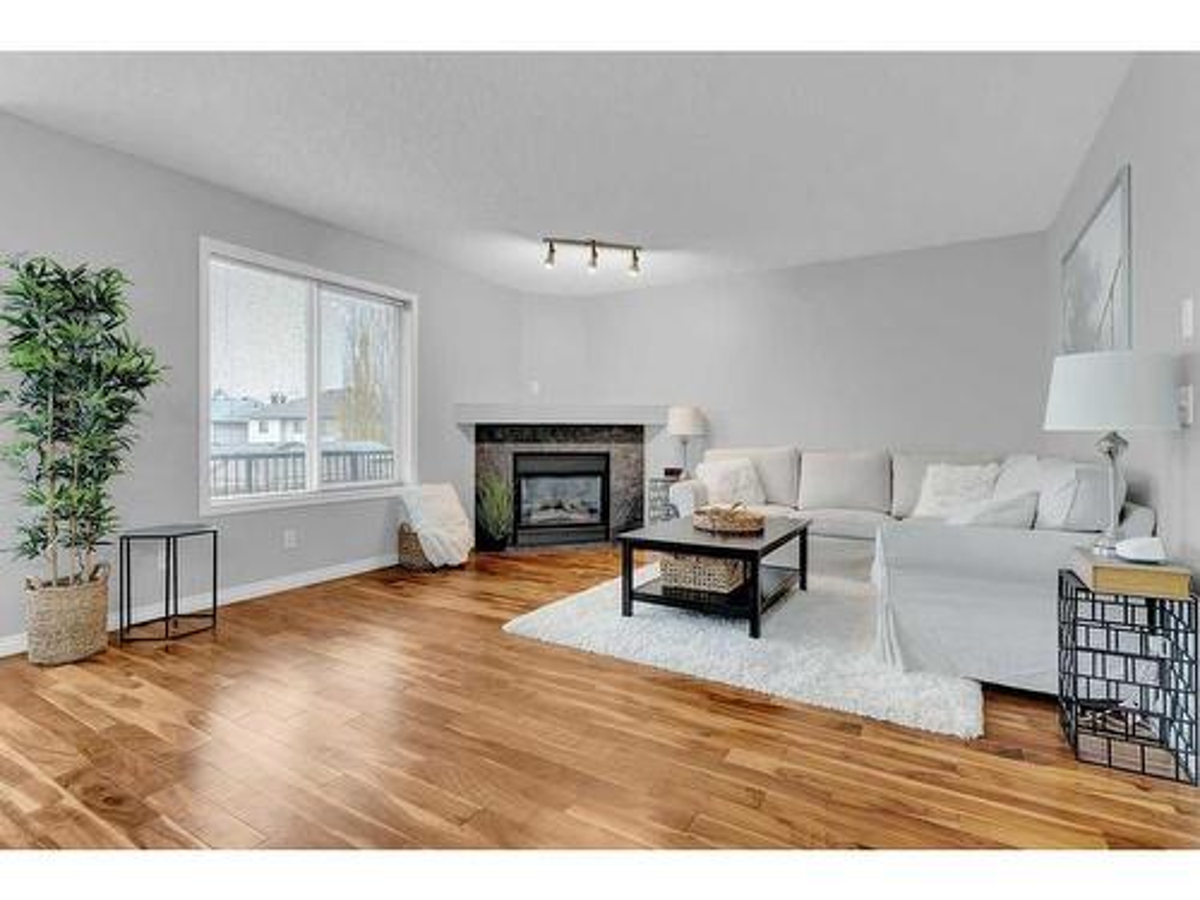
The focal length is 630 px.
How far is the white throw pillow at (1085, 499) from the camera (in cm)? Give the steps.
Opposite edges: (1038, 490), (1125, 490)
True size ≈ 35.1 cm
Size in pixels = 1125 - 1038 = 87 px
Depth = focal length × true size / size in pixels = 630 × 35.1 / 87 = 254.2 cm
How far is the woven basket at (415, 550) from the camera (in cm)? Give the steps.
Opposite edges: (400, 523), (426, 570)
True size ≈ 40.8 cm
Size in pixels = √((426 - 400)² + (570 - 523)²) = 54 px
Depth = focal length × true size / size in pixels = 630 × 40.8 / 54 = 476.0 cm
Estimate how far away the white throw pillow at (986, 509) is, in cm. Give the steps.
Opposite edges: (948, 514), (1036, 514)
True size ≈ 36.3 cm
Size in pixels = 1036 - 948 = 88 px
Depth = focal length × true size / size in pixels = 630 × 36.3 / 88 = 259.9 cm
